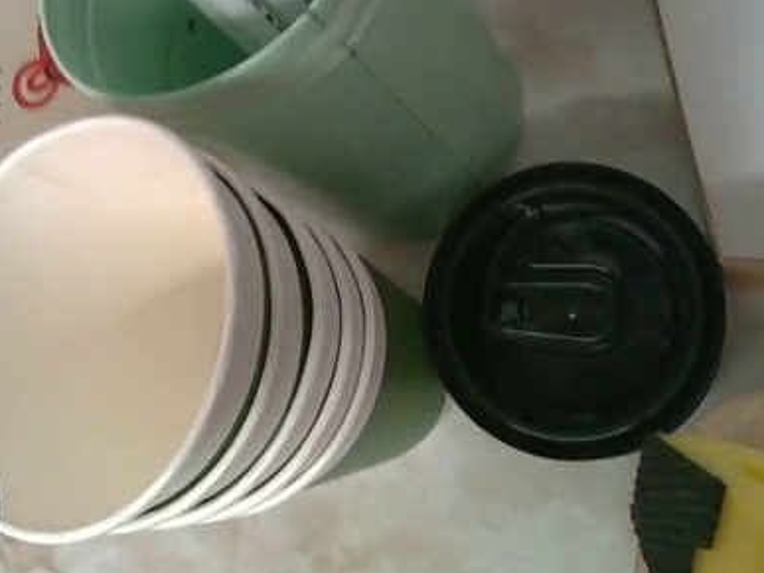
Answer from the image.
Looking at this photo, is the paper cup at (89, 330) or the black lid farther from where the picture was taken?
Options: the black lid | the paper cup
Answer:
the black lid
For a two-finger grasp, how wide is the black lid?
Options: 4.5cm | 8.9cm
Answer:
8.9cm
